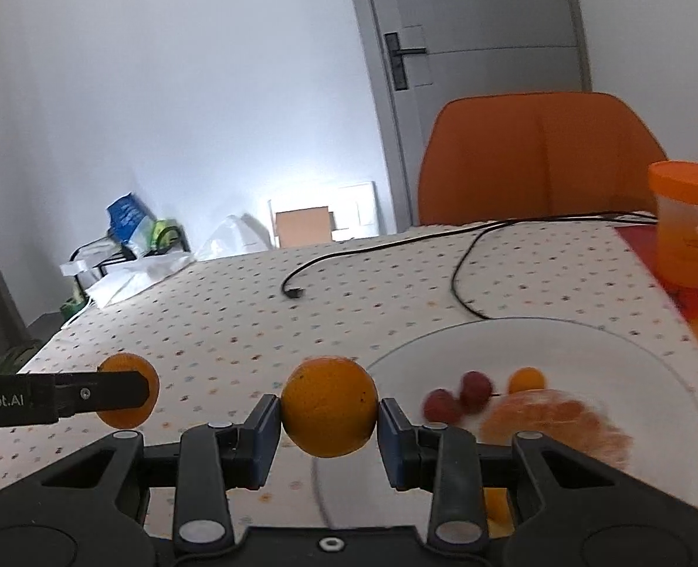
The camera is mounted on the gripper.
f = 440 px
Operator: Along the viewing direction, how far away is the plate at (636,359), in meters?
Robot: approx. 0.220 m
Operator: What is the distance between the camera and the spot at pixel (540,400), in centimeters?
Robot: approx. 20.0 cm
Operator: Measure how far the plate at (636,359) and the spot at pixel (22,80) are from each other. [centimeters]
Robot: approx. 267.9 cm
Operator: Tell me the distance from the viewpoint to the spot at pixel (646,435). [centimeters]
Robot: approx. 18.6 cm
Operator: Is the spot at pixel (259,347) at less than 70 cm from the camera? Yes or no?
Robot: yes
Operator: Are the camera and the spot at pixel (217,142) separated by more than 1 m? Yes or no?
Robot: yes
